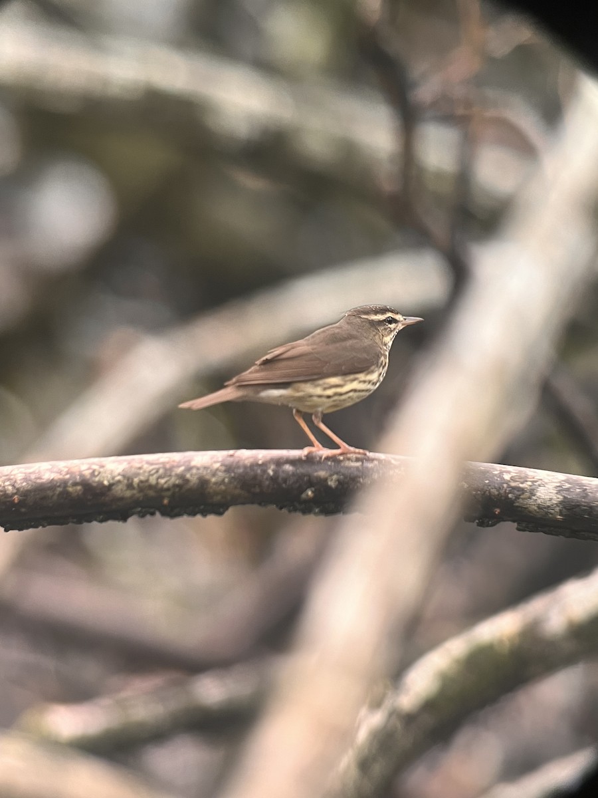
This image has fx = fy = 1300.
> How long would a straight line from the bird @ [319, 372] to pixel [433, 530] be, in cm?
10.2 centimeters
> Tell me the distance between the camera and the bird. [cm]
67.7 centimeters
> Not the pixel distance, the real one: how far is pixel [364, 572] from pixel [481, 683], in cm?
14.5 centimeters
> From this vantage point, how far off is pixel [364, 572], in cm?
62.6 centimeters
